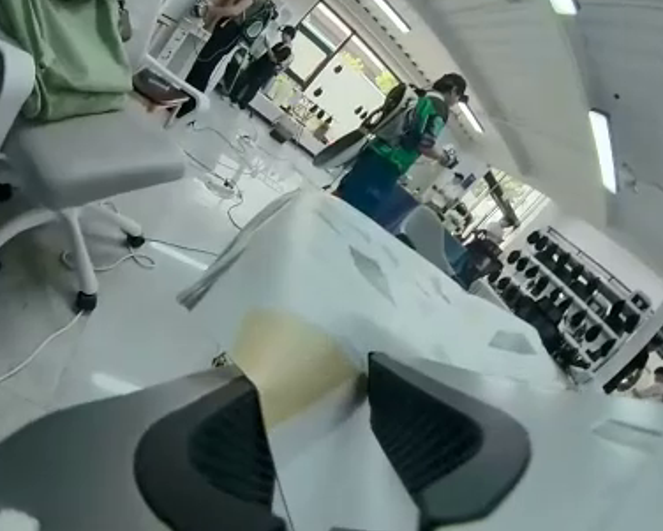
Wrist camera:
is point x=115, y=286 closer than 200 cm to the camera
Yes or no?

Yes.

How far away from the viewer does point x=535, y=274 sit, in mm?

3333 mm.

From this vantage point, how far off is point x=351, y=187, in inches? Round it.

71 in.

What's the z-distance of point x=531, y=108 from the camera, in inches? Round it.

109 in.

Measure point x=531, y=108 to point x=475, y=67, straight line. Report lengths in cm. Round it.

102 cm.

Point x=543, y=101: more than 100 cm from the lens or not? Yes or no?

Yes.

